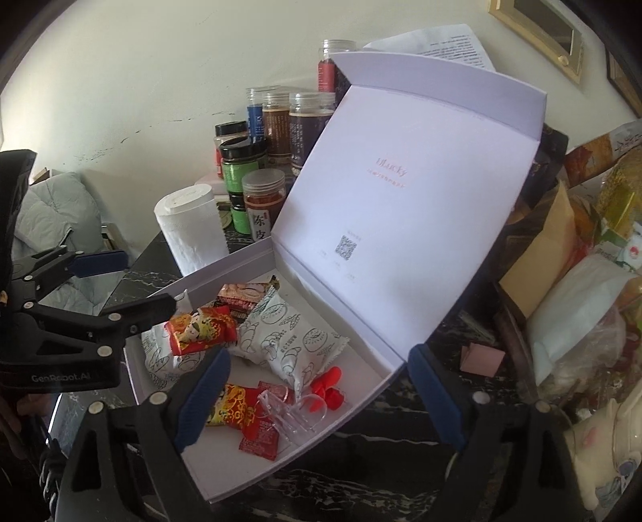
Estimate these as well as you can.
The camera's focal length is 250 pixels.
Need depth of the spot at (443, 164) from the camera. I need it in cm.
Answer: Roughly 17.2 cm.
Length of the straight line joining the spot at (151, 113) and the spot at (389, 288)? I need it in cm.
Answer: Close to 61.0 cm.
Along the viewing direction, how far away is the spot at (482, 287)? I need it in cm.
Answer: 32.7 cm or so.
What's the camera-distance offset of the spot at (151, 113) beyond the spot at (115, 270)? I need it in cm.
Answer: 21.5 cm, approximately.
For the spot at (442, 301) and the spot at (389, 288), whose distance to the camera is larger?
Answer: That's the spot at (389, 288).
